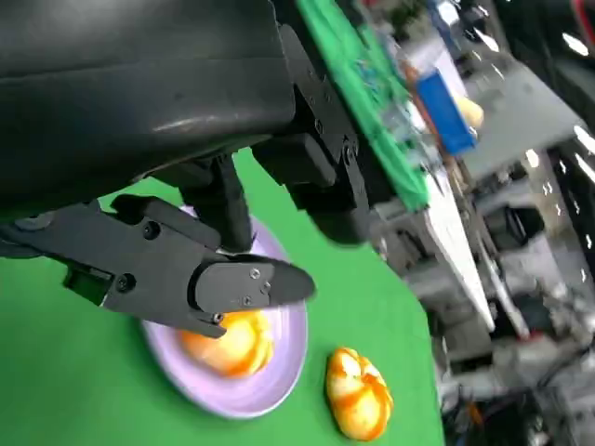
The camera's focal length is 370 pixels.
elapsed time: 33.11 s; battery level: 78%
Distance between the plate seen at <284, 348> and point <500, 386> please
Around 2216 mm

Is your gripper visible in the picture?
Yes, your dark gripper is in view.

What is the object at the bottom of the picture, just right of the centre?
A bread roll, possibly a toy

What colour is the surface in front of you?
The surface is green.

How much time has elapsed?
The elapsed time is 33.11 s.

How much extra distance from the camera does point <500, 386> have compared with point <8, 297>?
Around 1872 mm

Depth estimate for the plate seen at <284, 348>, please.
Around 376 mm

